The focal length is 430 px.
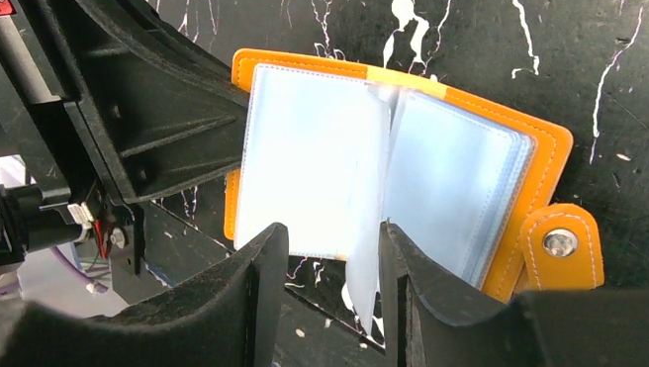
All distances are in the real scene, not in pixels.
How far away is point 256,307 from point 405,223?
9.8 centimetres

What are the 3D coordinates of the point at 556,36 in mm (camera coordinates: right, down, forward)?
(85, -54, 151)

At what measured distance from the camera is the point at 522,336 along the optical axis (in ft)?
0.114

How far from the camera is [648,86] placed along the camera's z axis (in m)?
0.136

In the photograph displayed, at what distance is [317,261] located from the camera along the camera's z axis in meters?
0.254

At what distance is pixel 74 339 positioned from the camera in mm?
41

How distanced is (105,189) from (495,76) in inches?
6.50

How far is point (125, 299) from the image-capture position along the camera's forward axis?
0.439 m

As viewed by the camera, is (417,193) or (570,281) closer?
(570,281)

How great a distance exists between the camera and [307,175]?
0.647 ft

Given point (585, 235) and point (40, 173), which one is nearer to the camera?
point (585, 235)

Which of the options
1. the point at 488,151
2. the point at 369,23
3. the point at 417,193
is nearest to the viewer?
the point at 488,151

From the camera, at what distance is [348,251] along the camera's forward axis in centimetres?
21.4

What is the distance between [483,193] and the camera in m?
0.149

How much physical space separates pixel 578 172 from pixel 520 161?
0.115 feet

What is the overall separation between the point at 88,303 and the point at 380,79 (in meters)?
0.473

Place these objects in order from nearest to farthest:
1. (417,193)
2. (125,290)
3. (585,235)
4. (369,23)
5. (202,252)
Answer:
(585,235), (417,193), (369,23), (202,252), (125,290)

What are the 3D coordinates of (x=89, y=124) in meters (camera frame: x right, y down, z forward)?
(-0.086, -0.022, 0.163)

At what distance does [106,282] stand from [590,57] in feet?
1.566

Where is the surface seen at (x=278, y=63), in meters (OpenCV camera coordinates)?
(-0.019, -0.050, 0.182)

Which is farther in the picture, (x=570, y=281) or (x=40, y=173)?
(x=40, y=173)

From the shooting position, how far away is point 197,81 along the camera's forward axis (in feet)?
0.568

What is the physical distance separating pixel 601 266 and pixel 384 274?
2.69 inches
